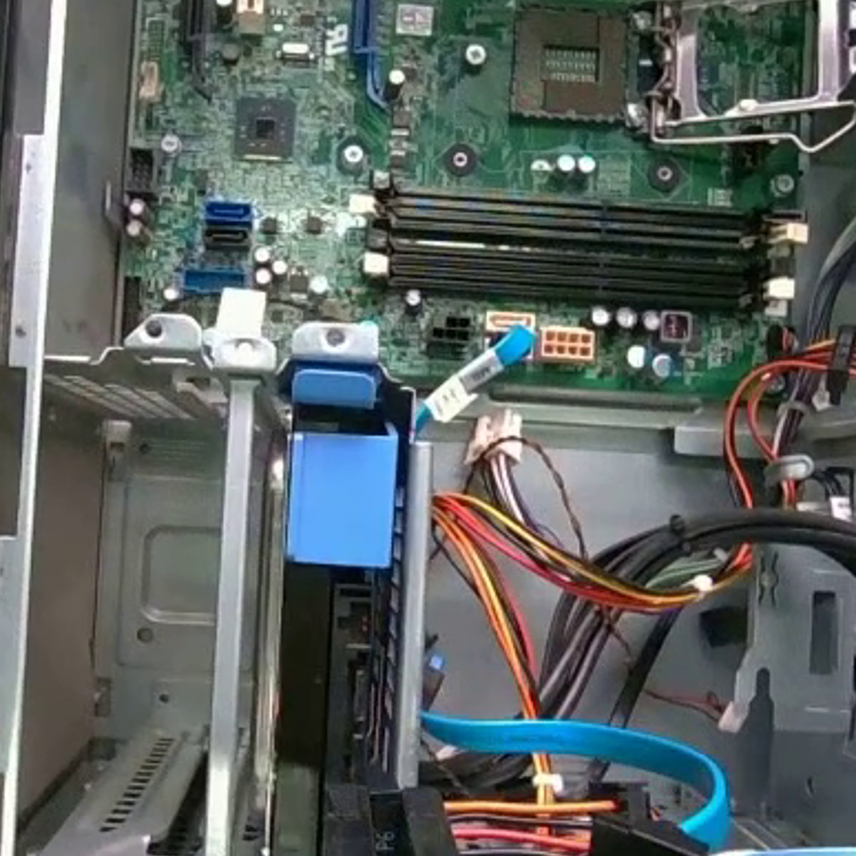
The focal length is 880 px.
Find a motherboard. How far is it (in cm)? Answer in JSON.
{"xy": [388, 133], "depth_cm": 31.5}
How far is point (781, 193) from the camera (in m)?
0.31
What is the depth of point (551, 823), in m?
0.16
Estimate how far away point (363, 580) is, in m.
0.18
